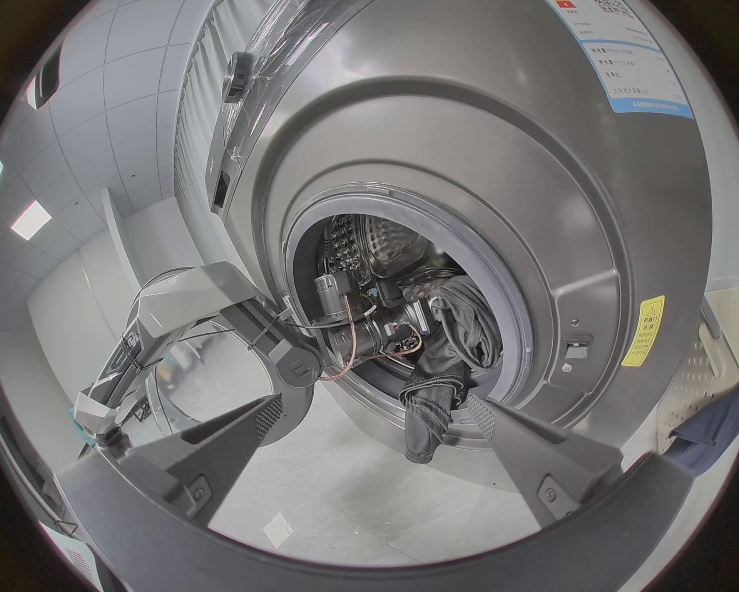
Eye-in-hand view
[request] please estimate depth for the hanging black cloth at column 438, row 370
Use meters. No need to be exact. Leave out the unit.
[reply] 0.27
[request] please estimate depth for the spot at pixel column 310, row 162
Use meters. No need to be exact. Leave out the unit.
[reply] 0.15
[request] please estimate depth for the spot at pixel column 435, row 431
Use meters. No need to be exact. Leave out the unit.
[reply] 0.23
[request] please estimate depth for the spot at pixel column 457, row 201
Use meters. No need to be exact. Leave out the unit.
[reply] 0.11
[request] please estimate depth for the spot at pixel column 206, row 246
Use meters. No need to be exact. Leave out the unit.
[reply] 2.34
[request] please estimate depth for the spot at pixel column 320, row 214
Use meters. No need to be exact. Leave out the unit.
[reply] 0.17
